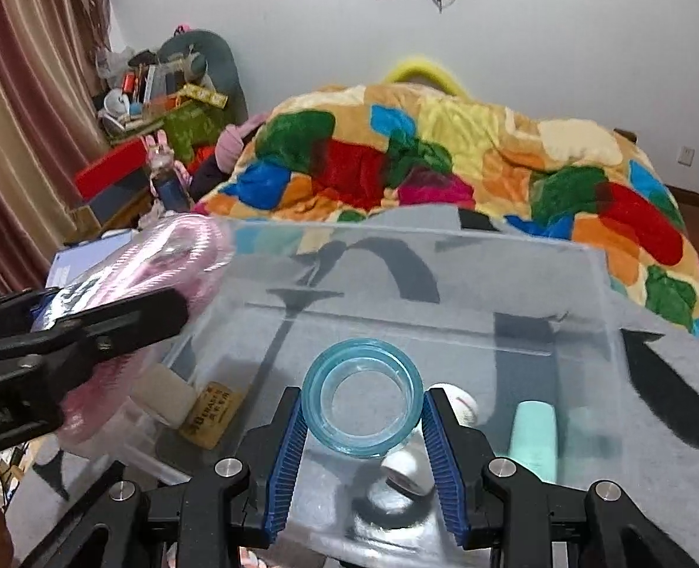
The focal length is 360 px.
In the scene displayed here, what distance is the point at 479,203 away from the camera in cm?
59.9

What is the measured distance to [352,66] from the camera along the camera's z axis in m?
1.420

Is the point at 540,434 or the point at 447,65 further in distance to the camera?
the point at 447,65

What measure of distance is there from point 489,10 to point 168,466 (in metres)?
1.634

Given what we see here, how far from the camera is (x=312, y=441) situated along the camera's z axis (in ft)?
0.596

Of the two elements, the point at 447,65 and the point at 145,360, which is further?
the point at 447,65

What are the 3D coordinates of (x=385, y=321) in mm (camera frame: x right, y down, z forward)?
(24, 25, 242)

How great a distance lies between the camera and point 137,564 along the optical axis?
4.5 cm

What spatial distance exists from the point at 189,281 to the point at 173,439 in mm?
118

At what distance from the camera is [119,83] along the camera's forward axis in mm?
1457

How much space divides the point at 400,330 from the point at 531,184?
514mm

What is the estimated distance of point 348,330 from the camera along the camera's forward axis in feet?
0.790

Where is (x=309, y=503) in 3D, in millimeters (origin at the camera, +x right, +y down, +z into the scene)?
(-21, 108, 156)

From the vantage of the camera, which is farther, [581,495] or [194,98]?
[194,98]

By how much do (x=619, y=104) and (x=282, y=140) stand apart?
57.46 inches

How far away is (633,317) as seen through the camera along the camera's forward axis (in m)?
0.223

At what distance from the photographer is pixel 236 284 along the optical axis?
0.277m

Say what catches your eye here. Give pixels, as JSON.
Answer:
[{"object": "clear plastic storage box", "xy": [525, 312]}, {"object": "translucent blue tape ring", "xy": [363, 405]}]
